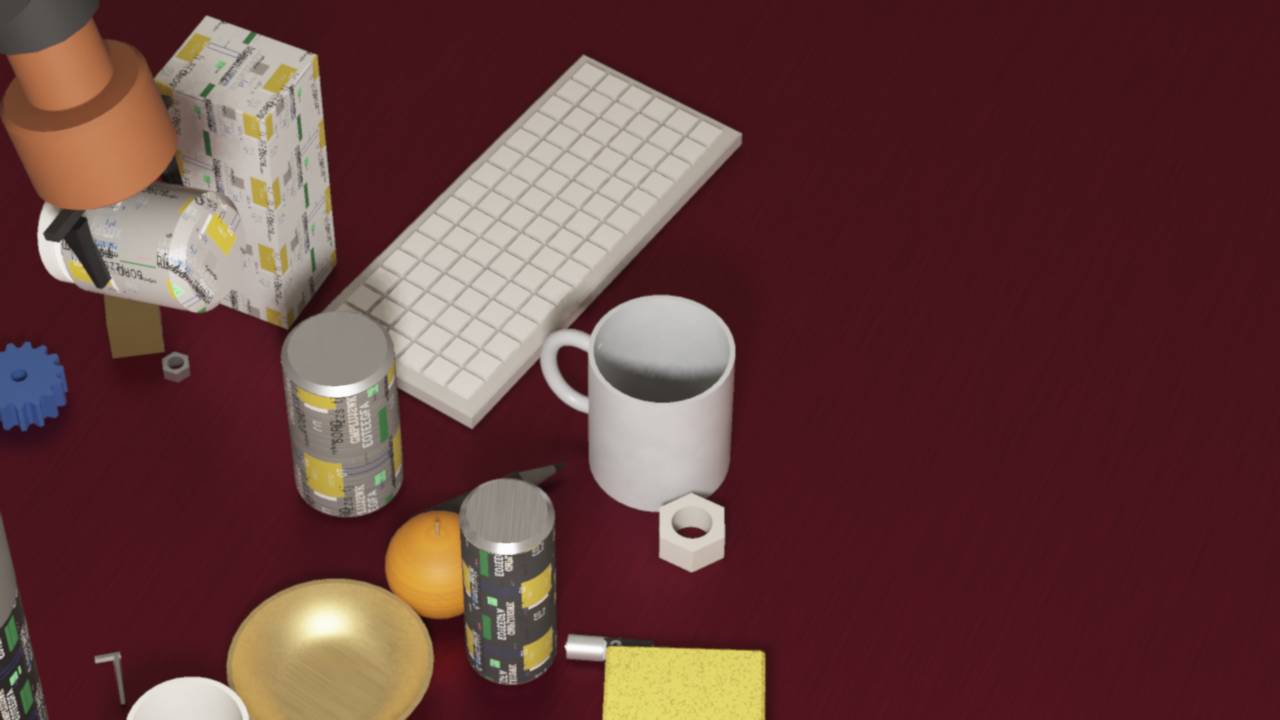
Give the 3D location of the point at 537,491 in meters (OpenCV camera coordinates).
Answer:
(-0.057, 0.073, 1.780)

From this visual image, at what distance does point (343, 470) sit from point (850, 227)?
401 mm

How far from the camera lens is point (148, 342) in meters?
2.009

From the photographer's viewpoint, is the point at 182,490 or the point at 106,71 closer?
the point at 106,71

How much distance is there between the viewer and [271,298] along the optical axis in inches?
79.32

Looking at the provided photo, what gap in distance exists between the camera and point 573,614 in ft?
6.201

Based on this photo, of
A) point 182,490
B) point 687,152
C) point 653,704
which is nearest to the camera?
point 653,704

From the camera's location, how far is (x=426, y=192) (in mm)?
2110

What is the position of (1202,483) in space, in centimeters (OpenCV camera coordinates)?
(34.5, 7.6, 195.9)

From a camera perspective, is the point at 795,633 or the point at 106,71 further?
the point at 795,633

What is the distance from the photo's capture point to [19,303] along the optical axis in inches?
80.46

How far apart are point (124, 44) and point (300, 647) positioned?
0.403m

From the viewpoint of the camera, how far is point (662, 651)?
6.008 ft

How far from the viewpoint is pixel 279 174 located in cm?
193.4

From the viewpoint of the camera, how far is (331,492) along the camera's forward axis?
1.913 meters

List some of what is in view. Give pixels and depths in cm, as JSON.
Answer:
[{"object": "hex key", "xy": [117, 674], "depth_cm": 185.4}, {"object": "mug", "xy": [654, 369], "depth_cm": 196.8}]

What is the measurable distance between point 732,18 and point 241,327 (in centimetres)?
42.8

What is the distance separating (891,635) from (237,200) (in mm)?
478
